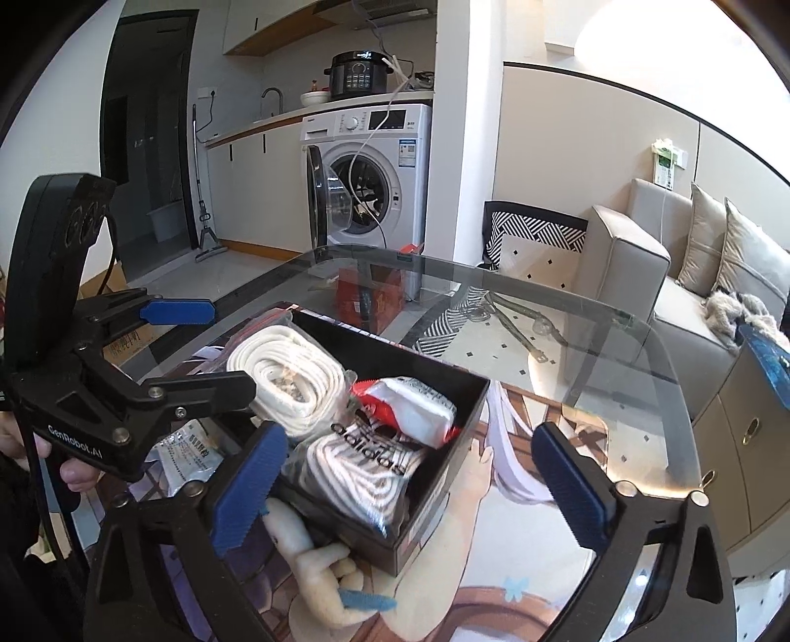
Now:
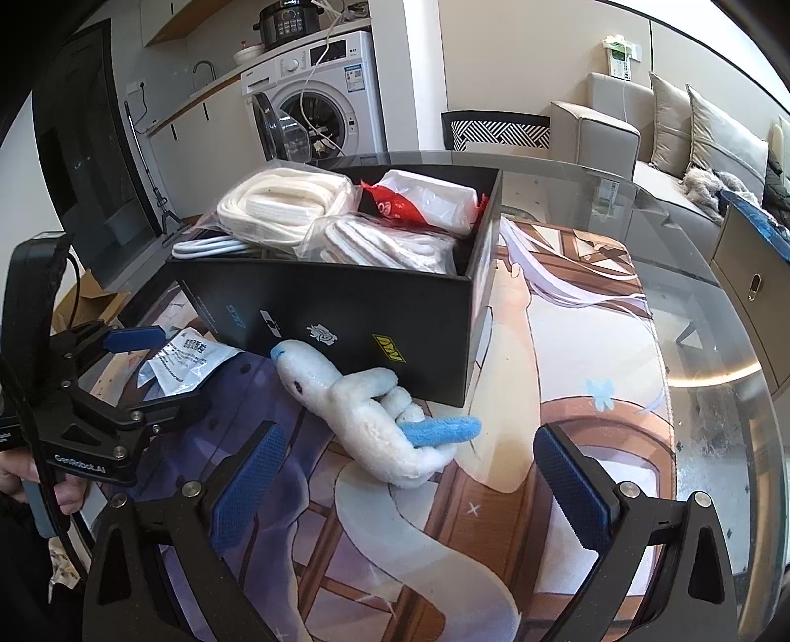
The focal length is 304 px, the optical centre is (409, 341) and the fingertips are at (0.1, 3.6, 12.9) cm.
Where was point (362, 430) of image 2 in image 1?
[311, 593]
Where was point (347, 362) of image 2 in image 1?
[317, 526]
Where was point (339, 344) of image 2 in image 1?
[312, 517]
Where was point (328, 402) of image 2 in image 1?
[293, 563]
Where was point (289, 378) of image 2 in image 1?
[270, 531]
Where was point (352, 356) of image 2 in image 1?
[320, 525]
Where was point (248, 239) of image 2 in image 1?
[249, 406]
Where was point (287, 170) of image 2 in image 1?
[295, 335]
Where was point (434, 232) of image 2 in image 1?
[405, 448]
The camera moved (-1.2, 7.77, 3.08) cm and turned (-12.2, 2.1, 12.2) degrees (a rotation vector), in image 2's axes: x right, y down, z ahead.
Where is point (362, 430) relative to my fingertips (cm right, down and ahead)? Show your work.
Same point in image 1: (311, 593)
Lens distortion: too large to triangulate
Depth ≈ 9.9 cm
Right of the camera = (x − centre x) × depth / focal length = (362 − 409) × 9.9 / 304 = -1.5 cm
Down from the camera = (y − centre y) × depth / focal length = (430 − 341) × 9.9 / 304 = 2.9 cm
From the fingertips = (right, down, depth) − fingertips = (-1.5, 2.9, 9.9) − (0.1, 3.6, 12.9) = (-1.6, -0.7, -3.0) cm
Would the fingertips close on that exact spot? maybe
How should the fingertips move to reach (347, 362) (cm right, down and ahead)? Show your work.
Same point in image 1: (317, 526)
Lens distortion: too large to triangulate
Depth ≈ 14.1 cm
Right of the camera = (x − centre x) × depth / focal length = (347 − 409) × 14.1 / 304 = -2.9 cm
Down from the camera = (y − centre y) × depth / focal length = (362 − 341) × 14.1 / 304 = 1.0 cm
From the fingertips = (right, down, depth) − fingertips = (-2.9, 1.0, 14.1) − (0.1, 3.6, 12.9) = (-3.0, -2.6, 1.2) cm
Would the fingertips close on that exact spot? no
